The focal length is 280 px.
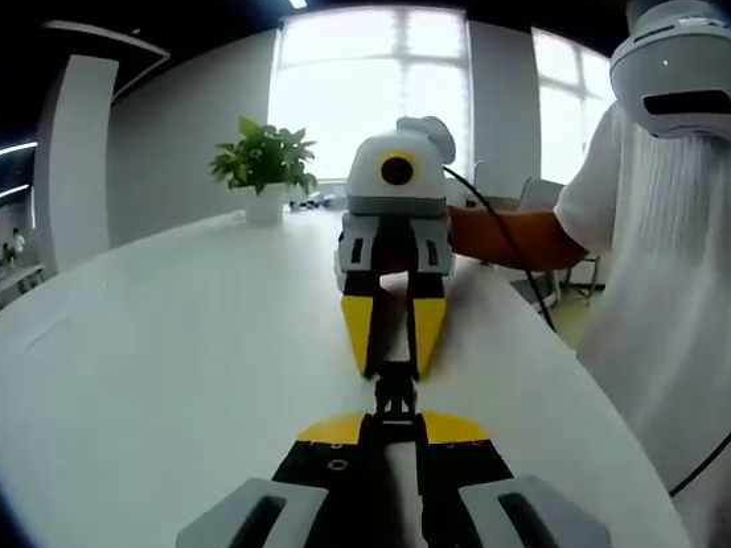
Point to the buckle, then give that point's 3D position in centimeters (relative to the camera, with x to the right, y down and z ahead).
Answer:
[395,394], at (1.6, 6.4, 13.8)

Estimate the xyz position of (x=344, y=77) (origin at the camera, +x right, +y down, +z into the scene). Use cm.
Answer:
(-20.7, -166.4, 193.8)

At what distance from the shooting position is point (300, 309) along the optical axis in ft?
0.833

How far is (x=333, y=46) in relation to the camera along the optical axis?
1.842 meters

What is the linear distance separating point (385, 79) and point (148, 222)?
270.1cm

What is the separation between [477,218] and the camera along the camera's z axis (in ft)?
1.032

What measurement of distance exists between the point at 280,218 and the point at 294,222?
0.467 feet

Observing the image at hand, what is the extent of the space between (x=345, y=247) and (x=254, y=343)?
0.334ft

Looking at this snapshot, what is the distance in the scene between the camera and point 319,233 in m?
0.629

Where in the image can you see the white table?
(148, 375)

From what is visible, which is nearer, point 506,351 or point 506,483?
point 506,483

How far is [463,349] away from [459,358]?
0.042ft

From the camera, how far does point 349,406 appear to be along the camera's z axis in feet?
0.454

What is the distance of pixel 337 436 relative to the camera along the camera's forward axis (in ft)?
0.274

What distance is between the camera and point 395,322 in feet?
0.732

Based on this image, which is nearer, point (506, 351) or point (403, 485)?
point (403, 485)

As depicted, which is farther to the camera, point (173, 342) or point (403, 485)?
point (173, 342)

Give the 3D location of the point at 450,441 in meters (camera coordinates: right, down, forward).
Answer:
(0.027, 0.056, 0.078)

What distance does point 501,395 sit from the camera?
0.439ft
